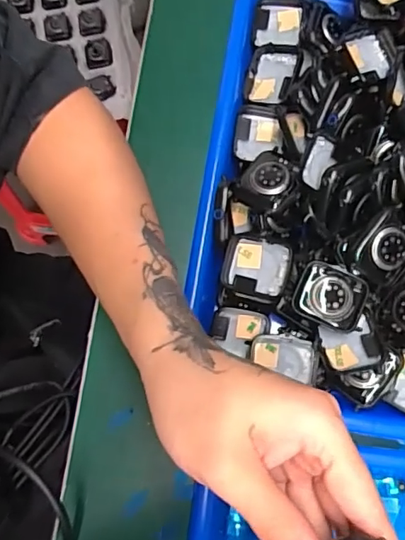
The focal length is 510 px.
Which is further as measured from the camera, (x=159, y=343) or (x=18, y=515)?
(x=18, y=515)

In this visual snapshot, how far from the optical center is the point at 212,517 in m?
0.305

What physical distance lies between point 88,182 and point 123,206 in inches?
1.13

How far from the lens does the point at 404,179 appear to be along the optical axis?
0.297 meters

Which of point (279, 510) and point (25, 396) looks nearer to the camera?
point (279, 510)

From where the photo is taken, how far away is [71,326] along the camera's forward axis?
1.624 feet

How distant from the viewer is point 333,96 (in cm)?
32.7

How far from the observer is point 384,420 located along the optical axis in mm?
298

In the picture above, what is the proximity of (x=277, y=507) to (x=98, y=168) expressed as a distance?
0.209m

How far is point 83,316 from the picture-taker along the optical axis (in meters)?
0.509

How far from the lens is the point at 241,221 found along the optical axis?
342 mm

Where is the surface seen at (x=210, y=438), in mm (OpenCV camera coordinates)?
(4, 72, 215)

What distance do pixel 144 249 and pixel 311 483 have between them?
0.475ft

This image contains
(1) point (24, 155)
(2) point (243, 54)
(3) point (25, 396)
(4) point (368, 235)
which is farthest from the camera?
(3) point (25, 396)

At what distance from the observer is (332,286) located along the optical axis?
0.983ft

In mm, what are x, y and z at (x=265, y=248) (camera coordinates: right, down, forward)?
(40, -13, 317)

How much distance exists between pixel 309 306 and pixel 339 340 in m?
0.032

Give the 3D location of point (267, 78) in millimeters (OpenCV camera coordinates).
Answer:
(47, -136, 361)

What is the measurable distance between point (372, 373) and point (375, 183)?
0.372 feet

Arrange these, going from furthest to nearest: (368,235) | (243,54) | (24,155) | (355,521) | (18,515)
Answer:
(18,515), (243,54), (24,155), (368,235), (355,521)

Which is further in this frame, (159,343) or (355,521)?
(159,343)

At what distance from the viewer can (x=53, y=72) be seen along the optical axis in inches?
12.70

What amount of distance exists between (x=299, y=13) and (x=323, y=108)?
3.74 inches
